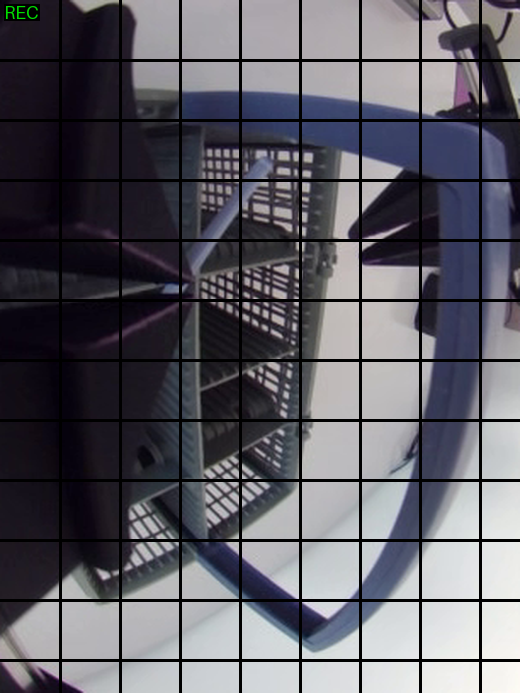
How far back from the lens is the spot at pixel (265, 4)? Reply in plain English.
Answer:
About 20.4 centimeters from the camera.
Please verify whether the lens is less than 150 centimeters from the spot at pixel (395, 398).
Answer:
Yes
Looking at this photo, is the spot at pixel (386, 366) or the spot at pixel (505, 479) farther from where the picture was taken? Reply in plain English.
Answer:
Looks like the spot at pixel (505, 479).
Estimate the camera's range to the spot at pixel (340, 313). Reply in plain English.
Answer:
I'd say 43.3 centimeters.
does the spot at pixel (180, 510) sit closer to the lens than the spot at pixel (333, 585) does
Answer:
Yes
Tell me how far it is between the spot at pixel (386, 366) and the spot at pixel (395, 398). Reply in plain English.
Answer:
Just about 12.0 centimeters.
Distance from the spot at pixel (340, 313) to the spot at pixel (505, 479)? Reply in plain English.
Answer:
Roughly 81.2 centimeters.
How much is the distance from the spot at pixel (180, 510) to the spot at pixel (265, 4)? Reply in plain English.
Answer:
Just about 35.1 centimeters.
